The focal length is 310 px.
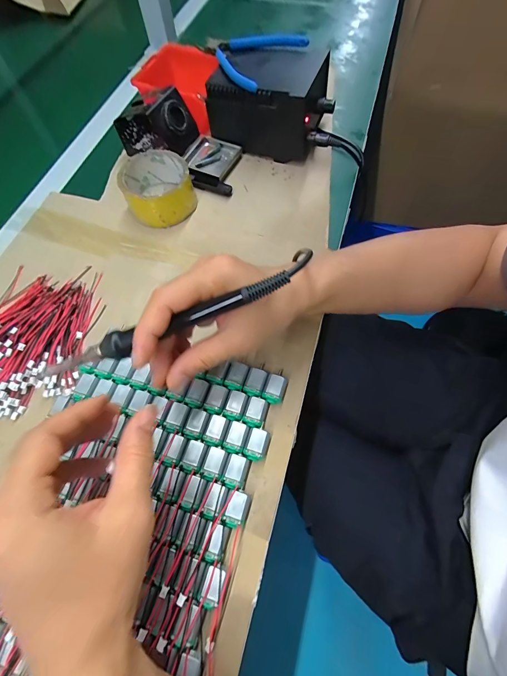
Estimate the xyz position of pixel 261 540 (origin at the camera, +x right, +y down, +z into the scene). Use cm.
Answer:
(0.7, 16.9, 26.0)

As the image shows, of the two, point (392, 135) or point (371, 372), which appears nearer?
point (371, 372)

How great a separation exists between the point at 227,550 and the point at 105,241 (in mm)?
367

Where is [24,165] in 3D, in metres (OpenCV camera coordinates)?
(-0.674, -0.507, 0.918)

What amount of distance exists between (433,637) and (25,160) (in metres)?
1.318

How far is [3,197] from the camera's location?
3.093ft

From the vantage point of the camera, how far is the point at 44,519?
15.0cm

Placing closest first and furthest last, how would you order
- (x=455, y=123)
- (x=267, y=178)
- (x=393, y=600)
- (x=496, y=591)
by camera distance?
(x=496, y=591) → (x=393, y=600) → (x=267, y=178) → (x=455, y=123)

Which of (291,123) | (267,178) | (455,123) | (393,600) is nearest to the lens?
(393,600)

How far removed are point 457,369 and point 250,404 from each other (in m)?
0.267

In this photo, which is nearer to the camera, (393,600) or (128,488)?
(128,488)

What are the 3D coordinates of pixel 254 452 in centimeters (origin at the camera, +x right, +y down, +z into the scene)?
(0.1, 10.1, 27.4)

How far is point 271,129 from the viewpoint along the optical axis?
40.8 centimetres

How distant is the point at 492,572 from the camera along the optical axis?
0.266 m

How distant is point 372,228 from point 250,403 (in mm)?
903

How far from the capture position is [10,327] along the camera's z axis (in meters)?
0.327

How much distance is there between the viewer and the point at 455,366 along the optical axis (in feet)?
1.250

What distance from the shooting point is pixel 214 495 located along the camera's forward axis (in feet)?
0.857

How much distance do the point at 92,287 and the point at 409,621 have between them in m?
0.506

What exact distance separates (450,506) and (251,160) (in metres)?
0.494

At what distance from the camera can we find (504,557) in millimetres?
262

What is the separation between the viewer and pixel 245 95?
1.248 feet

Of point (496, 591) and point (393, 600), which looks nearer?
point (496, 591)
